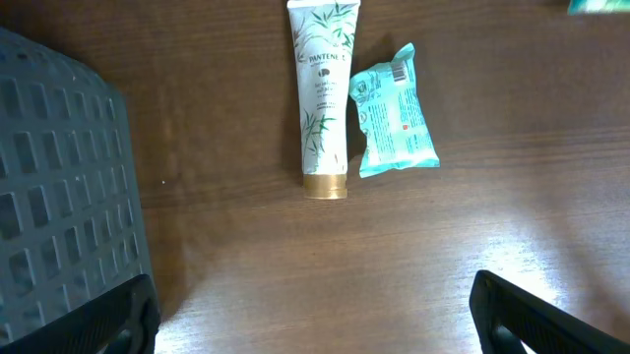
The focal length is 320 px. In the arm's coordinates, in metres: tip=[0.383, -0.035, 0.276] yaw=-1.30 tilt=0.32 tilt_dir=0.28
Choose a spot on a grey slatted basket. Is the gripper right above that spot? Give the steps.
Grey slatted basket: pixel (73, 240)
Spot straight below the gripper: (316, 179)
Offset right in the picture ~ -0.187 m
Offset up in the picture ~ -0.036 m
Picture right, in the arm's axes = (cos(yaw), sin(yaw)) = (cos(-1.30), sin(-1.30)) = (0.267, -0.964)
Picture up, in the arm's axes = (-sin(yaw), cos(yaw)) = (0.964, 0.267)
Move = offset right * picture right + offset up * picture up = -0.187 * (0.267, -0.964) + (-0.036) * (0.964, 0.267) = (-0.085, 0.171) m
New position = tip + move = (0.383, -0.035) + (-0.085, 0.171) = (0.298, 0.136) m
Length of the move = sqrt((-0.085)**2 + 0.171**2) = 0.191 m
Lined up (within 0.02 m)? 0.191 >= 0.02, so no
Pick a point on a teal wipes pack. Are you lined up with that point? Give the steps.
Teal wipes pack: pixel (399, 150)
Spot straight below the gripper: (316, 179)
Offset right in the picture ~ 0.087 m
Offset up in the picture ~ 0.029 m
Picture right, in the arm's axes = (cos(yaw), sin(yaw)) = (cos(-1.30), sin(-1.30)) = (0.267, -0.964)
Picture up, in the arm's axes = (-sin(yaw), cos(yaw)) = (0.964, 0.267)
Move = offset right * picture right + offset up * picture up = 0.087 * (0.267, -0.964) + 0.029 * (0.964, 0.267) = (0.051, -0.076) m
New position = tip + move = (0.383, -0.035) + (0.051, -0.076) = (0.434, -0.111) m
Length of the move = sqrt(0.051**2 + (-0.076)**2) = 0.092 m
Lined up (within 0.02 m)? 0.092 >= 0.02, so no
